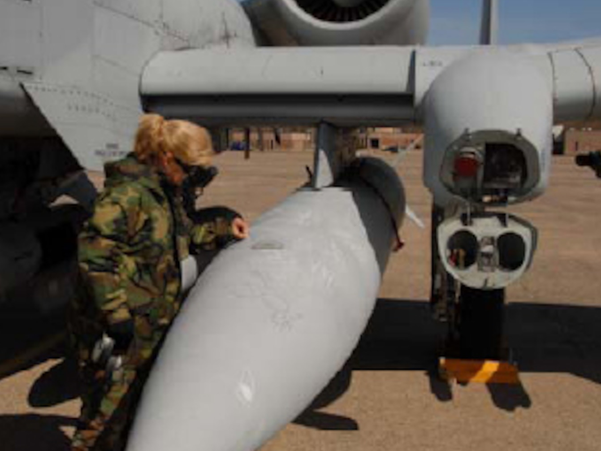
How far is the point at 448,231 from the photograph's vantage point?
165 inches

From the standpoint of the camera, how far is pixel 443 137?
14.1 ft

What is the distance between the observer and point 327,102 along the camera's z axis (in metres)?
5.30

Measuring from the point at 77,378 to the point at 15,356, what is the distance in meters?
0.85

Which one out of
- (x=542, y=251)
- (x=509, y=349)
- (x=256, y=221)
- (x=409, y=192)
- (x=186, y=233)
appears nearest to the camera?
(x=186, y=233)

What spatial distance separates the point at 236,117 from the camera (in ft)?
17.9

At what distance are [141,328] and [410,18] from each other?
4.65 metres

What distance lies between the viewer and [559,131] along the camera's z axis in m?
5.69

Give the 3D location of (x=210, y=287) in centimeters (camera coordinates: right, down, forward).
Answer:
(-42, 29, 347)

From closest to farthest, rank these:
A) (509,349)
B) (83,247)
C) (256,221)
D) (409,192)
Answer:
(83,247) < (256,221) < (509,349) < (409,192)

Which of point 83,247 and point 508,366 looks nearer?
point 83,247

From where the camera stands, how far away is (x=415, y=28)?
713cm

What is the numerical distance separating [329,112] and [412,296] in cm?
325

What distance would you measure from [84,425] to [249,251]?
1197mm

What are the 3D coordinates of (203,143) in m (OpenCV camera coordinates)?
(-0.42, -0.35, 3.24)

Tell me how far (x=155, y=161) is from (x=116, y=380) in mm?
938

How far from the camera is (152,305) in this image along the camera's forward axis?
3.18 metres

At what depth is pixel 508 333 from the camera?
6597mm

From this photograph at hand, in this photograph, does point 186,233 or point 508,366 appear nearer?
point 186,233

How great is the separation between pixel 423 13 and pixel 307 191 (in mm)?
2822

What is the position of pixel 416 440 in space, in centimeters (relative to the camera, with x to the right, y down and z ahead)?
(64, 120, 424)

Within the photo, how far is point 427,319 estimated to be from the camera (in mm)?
7030
